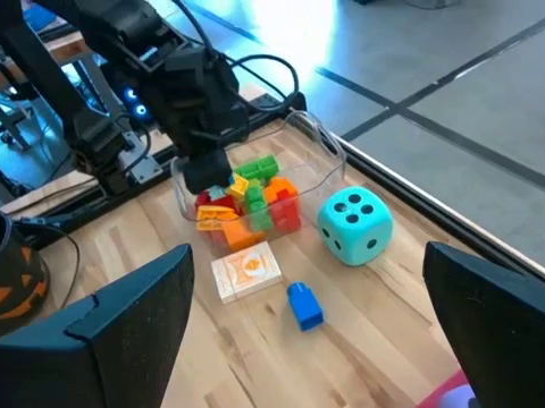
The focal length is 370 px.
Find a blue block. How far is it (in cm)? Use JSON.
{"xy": [303, 302], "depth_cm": 47.6}
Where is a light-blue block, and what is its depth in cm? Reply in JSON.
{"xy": [354, 215], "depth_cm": 49.9}
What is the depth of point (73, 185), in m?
0.766
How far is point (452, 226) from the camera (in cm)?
53.9
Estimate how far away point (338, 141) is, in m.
0.711
